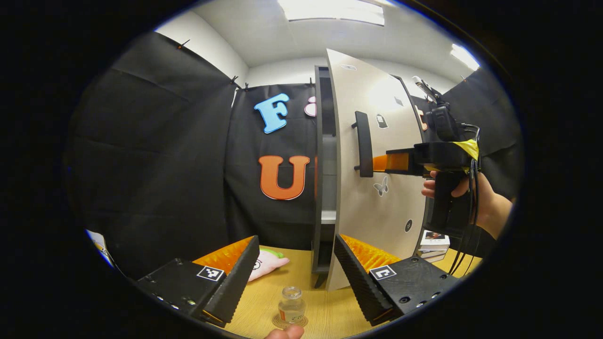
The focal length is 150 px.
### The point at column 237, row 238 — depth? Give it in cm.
85.0 cm.

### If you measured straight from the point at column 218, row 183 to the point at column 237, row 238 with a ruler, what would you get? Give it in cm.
43.0 cm.

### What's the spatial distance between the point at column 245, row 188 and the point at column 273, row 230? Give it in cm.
33.6 cm.

